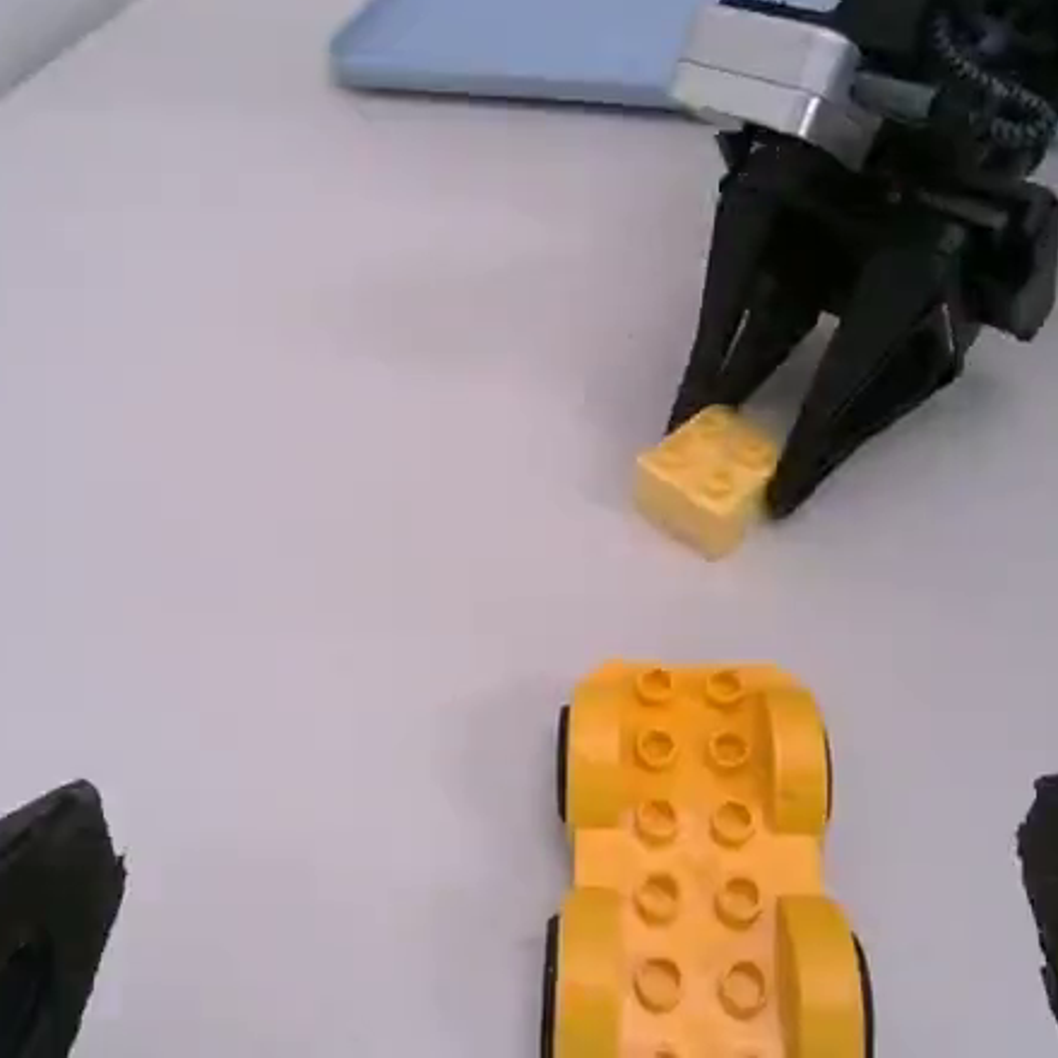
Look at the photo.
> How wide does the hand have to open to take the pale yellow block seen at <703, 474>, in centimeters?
3.5 cm
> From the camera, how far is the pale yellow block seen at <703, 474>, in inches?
10.6 in
